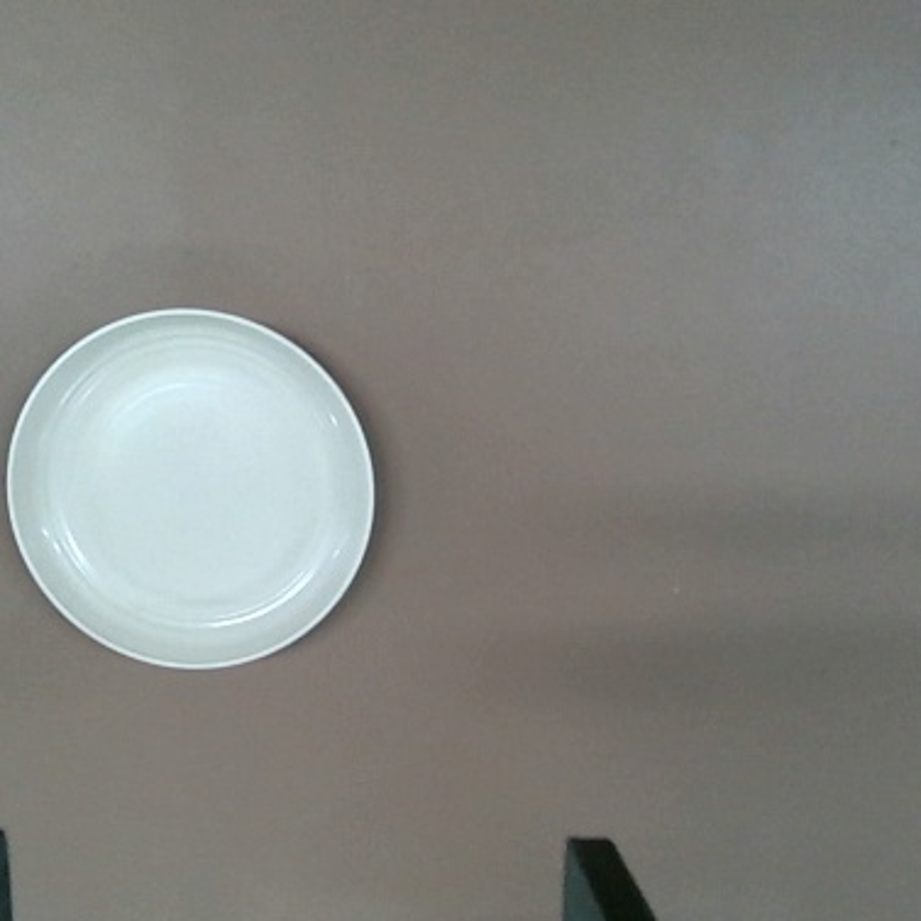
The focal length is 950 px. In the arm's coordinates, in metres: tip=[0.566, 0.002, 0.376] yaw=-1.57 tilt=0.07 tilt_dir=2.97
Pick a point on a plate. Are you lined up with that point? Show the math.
Plate: pixel (191, 467)
Where the gripper would land: (340, 498)
Offset right in the picture ≈ -0.084 m
Offset up in the picture ≈ 0.017 m
Picture right, in the arm's axes = (cos(yaw), sin(yaw)) = (cos(-1.57), sin(-1.57)) = (0.001, -1.000)
Picture up, in the arm's axes = (-sin(yaw), cos(yaw)) = (1.000, 0.001)
Move = offset right × picture right + offset up × picture up = -0.084 × (0.001, -1.000) + 0.017 × (1.000, 0.001) = (0.017, 0.084) m
Target = tip + move = (0.566, 0.002) + (0.017, 0.084) = (0.583, 0.086) m
Length of the move = √(0.017² + 0.084²) = 0.086 m
Lined up (within 0.02 m)? 0.086 ≥ 0.02, so no
